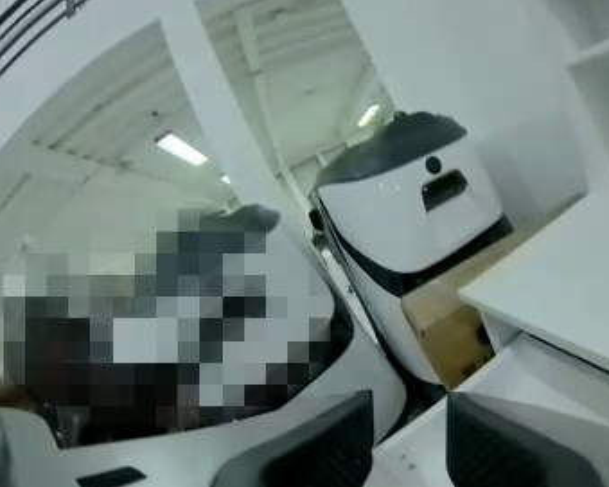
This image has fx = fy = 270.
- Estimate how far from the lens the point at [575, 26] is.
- 27.0 cm
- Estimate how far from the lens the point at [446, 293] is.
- 51.7 cm
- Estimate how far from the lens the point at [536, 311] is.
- 21.7 cm
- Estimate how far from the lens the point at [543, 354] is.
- 27.5 cm
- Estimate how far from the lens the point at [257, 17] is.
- 164.4 cm
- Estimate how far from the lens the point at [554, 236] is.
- 30.8 cm
